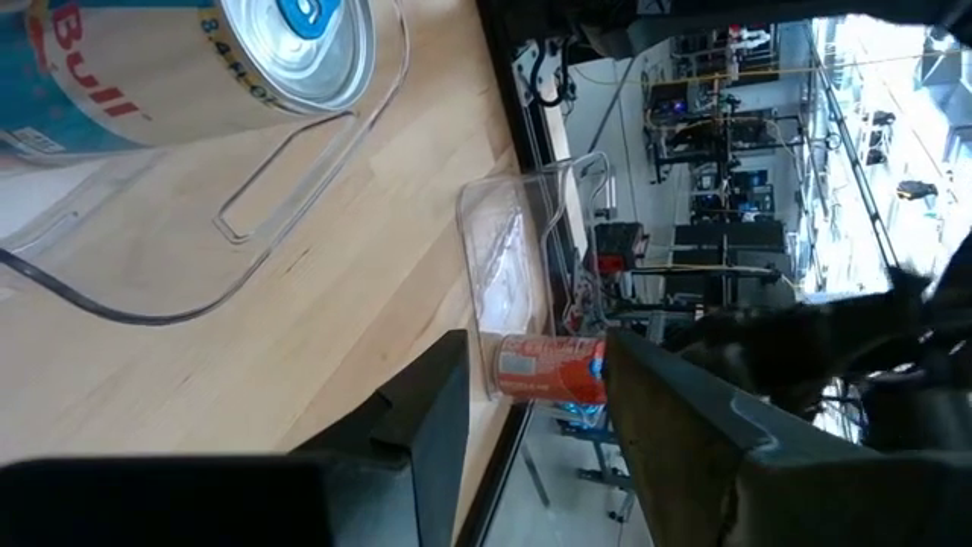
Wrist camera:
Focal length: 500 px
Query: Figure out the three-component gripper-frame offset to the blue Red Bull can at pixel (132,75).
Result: Left by 0.101 m, up by 0.059 m, forward by 0.040 m.
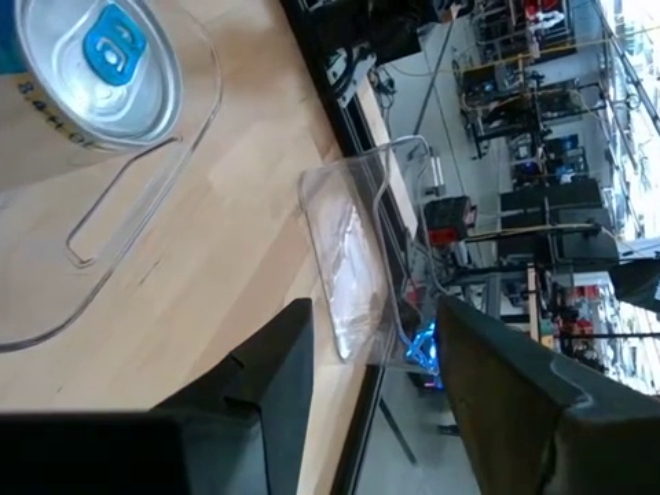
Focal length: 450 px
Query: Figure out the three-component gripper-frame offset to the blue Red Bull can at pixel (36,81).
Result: Left by 0.084 m, up by 0.056 m, forward by 0.025 m.
